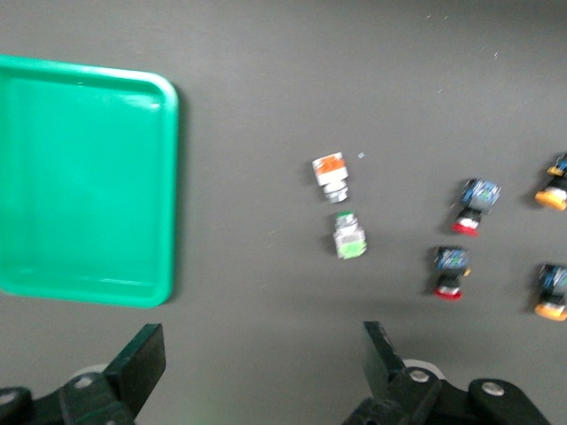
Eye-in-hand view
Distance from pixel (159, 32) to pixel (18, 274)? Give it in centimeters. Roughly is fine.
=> The distance is about 42cm.
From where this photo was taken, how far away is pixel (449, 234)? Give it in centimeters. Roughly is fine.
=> I'd estimate 52cm.
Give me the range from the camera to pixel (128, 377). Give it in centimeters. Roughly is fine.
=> Roughly 12cm.
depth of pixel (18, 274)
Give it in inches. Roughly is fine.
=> Pixel (18, 274) sits about 20in away.
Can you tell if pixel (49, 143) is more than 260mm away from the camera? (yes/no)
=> yes
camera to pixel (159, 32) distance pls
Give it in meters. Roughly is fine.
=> I'd say 0.46m.
